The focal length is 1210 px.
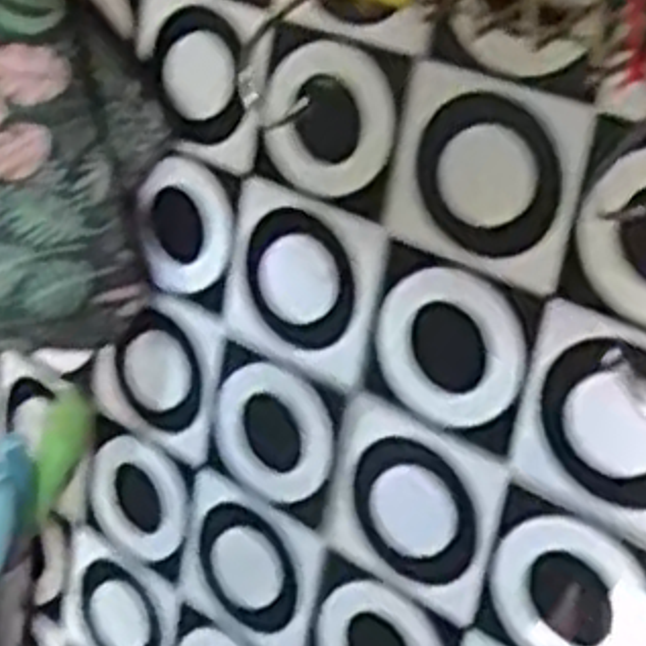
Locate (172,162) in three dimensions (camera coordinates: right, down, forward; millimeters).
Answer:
(-98, -104, 771)

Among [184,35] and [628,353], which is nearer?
[628,353]

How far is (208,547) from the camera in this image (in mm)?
827

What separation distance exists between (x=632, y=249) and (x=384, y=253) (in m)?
0.146

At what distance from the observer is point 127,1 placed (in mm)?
759

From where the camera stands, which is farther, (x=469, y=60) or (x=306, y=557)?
(x=306, y=557)

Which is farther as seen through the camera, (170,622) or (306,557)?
(170,622)

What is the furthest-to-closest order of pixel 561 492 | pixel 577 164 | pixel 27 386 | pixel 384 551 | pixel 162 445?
pixel 27 386
pixel 162 445
pixel 384 551
pixel 561 492
pixel 577 164

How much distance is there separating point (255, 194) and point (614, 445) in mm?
252

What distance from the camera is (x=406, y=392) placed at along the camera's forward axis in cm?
69.7

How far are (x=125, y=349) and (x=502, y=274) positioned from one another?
29.5 cm

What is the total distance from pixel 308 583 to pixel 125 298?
211 mm

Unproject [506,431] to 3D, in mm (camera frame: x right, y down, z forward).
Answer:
(97, 56, 667)

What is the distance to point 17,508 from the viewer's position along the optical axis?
85.4cm

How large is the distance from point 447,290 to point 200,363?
196mm

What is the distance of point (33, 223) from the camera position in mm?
721

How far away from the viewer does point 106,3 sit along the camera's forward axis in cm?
74.2

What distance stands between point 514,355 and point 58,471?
0.365 m

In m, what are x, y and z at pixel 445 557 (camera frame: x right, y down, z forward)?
(0.068, 0.131, 0.708)

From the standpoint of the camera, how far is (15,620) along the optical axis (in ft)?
3.092

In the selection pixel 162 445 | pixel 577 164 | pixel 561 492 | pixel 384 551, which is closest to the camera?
pixel 577 164

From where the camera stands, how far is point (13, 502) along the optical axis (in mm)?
853

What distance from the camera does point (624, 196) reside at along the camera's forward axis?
588 mm
